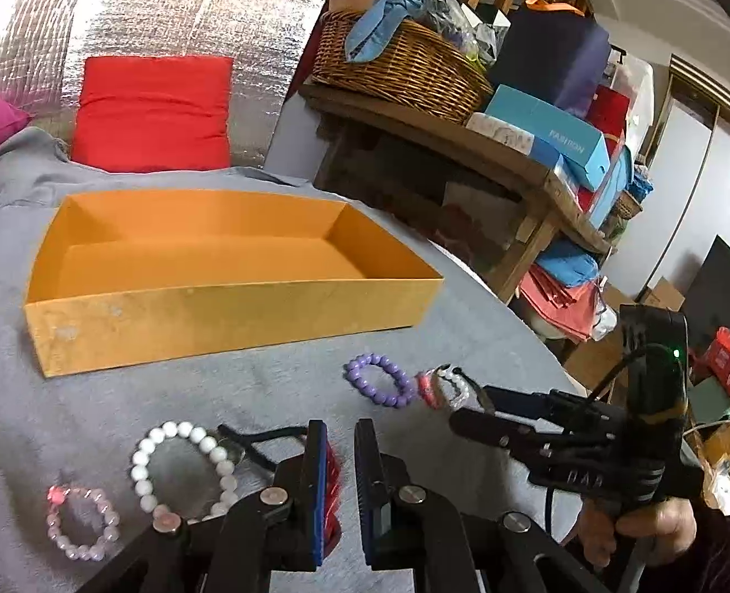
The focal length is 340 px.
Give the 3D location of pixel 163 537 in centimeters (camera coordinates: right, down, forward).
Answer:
(-4.2, 5.0, 4.9)

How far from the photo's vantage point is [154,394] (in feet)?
0.606

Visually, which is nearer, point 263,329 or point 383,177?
point 263,329

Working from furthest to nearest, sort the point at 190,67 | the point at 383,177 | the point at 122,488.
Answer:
1. the point at 383,177
2. the point at 190,67
3. the point at 122,488

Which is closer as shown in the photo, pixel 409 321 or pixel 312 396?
pixel 312 396

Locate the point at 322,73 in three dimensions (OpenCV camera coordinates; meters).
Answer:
(-0.092, -0.583, 0.742)

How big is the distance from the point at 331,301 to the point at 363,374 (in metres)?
0.066

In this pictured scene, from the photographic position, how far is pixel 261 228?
414 mm

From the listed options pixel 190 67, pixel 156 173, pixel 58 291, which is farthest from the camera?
pixel 190 67

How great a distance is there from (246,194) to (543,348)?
49.3cm

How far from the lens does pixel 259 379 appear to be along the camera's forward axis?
0.231m

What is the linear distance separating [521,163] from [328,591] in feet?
2.037

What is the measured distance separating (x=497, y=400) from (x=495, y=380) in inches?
4.54

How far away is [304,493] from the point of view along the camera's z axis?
0.072 m

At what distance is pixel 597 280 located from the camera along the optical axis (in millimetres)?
1180

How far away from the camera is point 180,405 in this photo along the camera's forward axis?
186 millimetres

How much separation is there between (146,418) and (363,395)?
16.0 centimetres

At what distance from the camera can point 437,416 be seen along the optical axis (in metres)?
0.269

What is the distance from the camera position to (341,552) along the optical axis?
14.7cm

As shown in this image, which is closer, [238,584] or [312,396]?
[238,584]

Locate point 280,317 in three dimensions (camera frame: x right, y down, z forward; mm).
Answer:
(-63, 15, 250)

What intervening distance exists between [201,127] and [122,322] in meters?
0.714

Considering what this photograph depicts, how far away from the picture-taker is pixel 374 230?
43.4 centimetres
